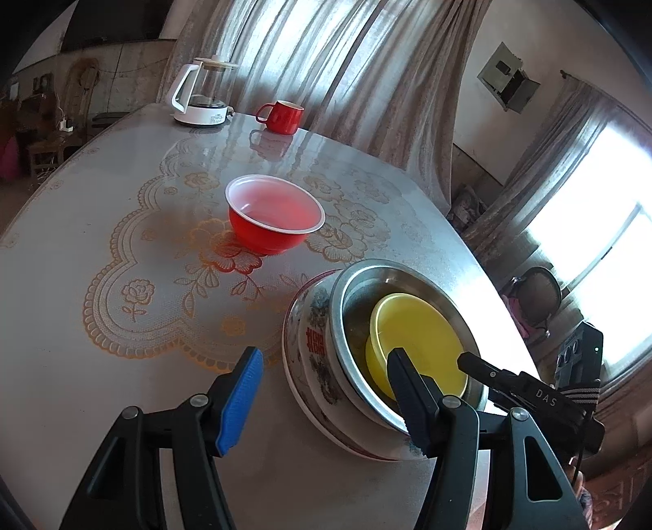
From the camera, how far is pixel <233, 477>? 12.3 centimetres
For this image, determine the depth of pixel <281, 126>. 54.6 centimetres
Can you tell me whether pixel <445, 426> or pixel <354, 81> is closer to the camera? pixel <445, 426>
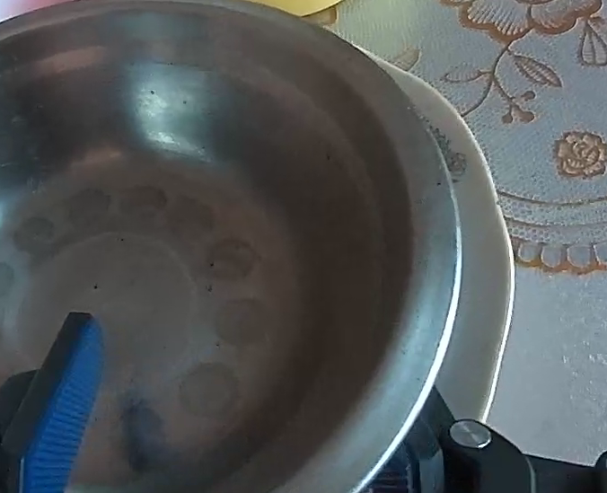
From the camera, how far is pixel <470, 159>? 14.3 centimetres
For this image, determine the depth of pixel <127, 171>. 16.6 centimetres
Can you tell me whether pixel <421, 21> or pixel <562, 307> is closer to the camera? pixel <562, 307>
